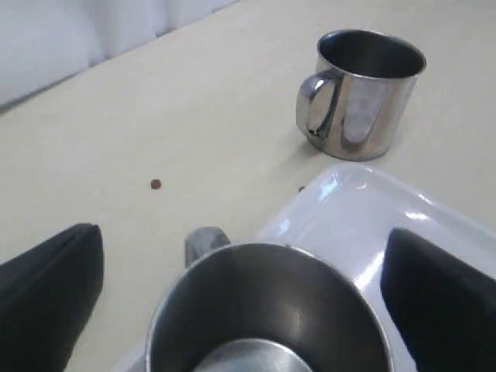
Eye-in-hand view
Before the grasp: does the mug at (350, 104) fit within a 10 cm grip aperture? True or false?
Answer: True
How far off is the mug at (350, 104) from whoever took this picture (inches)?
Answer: 10.9 in
